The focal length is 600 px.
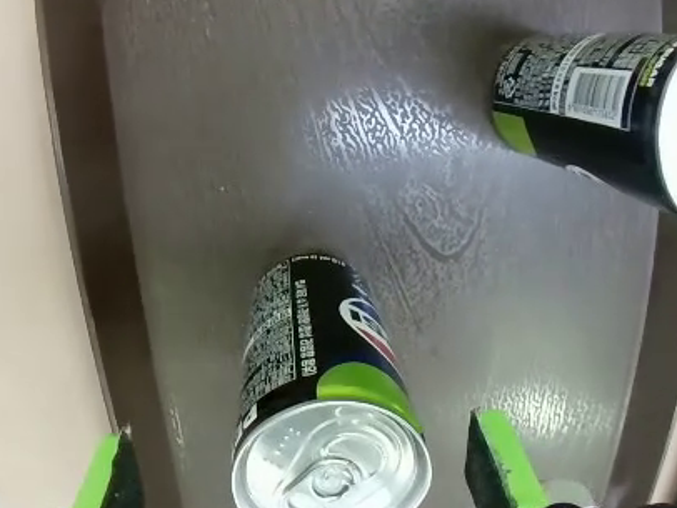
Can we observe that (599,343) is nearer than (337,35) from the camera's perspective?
No

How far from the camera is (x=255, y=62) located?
225 mm

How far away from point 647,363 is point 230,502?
0.773ft

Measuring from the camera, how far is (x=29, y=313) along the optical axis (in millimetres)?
246

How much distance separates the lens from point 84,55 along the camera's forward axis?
0.206 m

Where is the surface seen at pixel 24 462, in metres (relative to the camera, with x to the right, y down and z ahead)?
(-0.162, 0.110, 0.273)

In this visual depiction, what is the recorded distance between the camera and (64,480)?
11.01 inches

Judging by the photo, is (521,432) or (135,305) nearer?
(135,305)

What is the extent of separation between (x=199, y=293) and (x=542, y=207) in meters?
0.157

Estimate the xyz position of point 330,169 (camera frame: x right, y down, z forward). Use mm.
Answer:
(-3, -34, 244)

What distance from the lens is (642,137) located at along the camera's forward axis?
139 mm

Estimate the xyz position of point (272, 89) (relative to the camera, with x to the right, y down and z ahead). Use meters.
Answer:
(-0.025, -0.065, 0.230)

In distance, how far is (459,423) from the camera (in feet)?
0.971

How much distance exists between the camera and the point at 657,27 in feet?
0.803

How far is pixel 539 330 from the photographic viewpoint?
28.5cm

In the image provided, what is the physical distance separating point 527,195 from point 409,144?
60 millimetres

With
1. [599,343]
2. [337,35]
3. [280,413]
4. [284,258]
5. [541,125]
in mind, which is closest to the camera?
[280,413]

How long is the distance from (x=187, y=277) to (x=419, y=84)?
125 millimetres

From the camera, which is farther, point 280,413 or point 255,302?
point 255,302

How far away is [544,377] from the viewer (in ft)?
0.967

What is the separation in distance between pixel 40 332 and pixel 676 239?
0.310 meters

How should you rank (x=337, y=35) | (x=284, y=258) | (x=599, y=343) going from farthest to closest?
(x=599, y=343)
(x=284, y=258)
(x=337, y=35)

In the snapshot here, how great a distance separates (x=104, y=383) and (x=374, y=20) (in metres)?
0.183
